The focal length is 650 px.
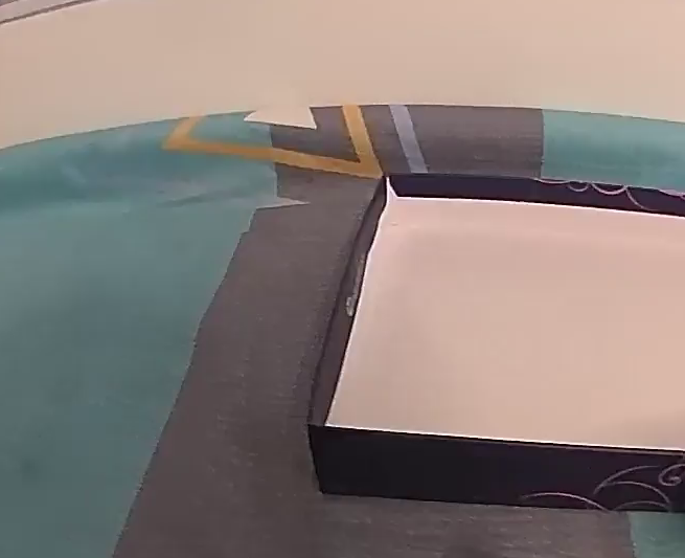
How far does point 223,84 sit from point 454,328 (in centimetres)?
24.4

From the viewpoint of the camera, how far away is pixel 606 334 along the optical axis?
0.850 ft

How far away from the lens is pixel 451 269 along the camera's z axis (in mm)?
309

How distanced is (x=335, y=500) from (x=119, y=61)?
13.56 inches

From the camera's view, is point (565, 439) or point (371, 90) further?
point (371, 90)

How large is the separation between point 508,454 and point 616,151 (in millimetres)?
268

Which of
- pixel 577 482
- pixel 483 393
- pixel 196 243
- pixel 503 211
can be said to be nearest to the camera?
pixel 577 482

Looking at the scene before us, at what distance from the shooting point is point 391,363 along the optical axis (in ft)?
0.83

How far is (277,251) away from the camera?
338 mm

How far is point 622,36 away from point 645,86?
0.04 metres

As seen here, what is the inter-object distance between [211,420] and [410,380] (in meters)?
0.08

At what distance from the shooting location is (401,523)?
0.19 meters

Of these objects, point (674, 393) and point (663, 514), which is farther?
point (674, 393)

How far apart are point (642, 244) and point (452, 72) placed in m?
0.16

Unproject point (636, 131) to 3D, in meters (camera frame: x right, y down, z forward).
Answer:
(0.184, -0.100, 0.374)

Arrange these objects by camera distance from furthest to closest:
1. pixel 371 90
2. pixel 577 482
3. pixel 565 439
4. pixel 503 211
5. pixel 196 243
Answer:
pixel 371 90
pixel 196 243
pixel 503 211
pixel 565 439
pixel 577 482

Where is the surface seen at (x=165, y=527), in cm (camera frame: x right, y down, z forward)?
(-5.9, 8.0, 19.5)

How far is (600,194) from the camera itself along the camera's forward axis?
1.045 feet

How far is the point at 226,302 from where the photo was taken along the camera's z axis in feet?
0.99

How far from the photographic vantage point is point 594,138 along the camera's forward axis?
376 millimetres

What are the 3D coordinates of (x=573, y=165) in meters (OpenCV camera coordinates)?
(0.143, -0.075, 0.384)

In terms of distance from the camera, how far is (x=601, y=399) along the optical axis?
0.743 feet
